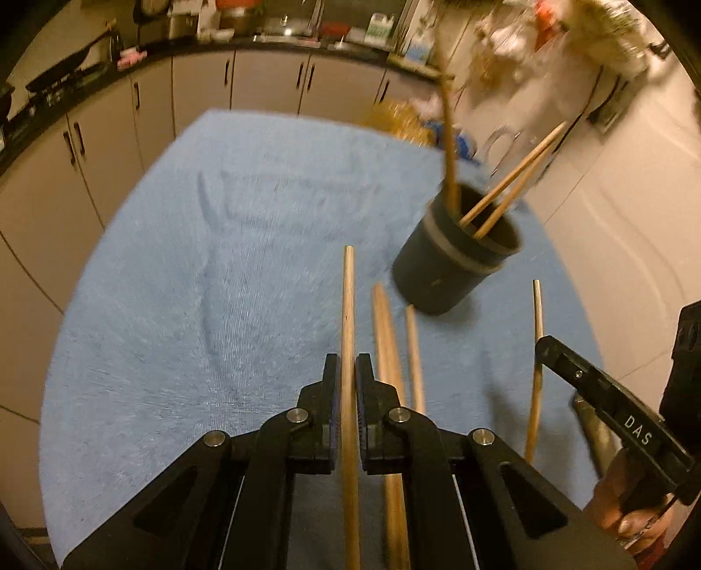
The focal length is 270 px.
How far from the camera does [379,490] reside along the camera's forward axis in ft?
0.487

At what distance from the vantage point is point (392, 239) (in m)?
0.289

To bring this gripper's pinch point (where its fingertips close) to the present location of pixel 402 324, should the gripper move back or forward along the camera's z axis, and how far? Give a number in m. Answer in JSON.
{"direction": "forward", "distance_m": 0.101}

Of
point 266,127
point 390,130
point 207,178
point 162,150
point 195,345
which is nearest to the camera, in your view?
point 195,345

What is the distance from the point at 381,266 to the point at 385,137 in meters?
0.333

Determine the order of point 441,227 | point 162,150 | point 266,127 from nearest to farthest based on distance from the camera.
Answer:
point 441,227
point 266,127
point 162,150

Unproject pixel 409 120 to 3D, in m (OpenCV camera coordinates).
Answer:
(0.165, -0.465, 0.611)

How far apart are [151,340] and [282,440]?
16.1 cm

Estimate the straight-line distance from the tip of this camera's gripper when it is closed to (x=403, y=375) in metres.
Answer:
0.091

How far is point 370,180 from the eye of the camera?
1.137 feet

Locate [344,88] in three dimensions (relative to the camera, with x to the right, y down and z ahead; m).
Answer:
(-0.020, -0.997, 1.043)

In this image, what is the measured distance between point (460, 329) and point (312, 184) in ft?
0.773

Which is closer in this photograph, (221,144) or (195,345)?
(195,345)

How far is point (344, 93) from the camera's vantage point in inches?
41.96

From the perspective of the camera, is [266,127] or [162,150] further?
[162,150]

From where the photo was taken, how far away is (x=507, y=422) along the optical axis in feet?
0.657

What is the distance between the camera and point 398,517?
0.130 m

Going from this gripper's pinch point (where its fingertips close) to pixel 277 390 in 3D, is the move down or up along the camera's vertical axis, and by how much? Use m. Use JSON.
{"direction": "down", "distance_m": 0.033}

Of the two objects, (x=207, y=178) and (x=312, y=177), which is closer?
(x=207, y=178)

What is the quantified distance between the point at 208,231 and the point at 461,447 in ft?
0.846

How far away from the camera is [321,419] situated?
7.7 centimetres

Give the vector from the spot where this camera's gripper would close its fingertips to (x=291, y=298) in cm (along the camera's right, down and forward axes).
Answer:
(-4.6, -3.0, 8.6)

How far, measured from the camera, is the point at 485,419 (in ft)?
0.650

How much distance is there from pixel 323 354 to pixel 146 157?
137.5cm

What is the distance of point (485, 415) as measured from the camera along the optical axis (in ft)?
0.659

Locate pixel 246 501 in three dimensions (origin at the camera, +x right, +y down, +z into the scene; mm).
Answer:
(-22, 46, 43)

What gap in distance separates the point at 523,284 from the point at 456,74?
1261 mm
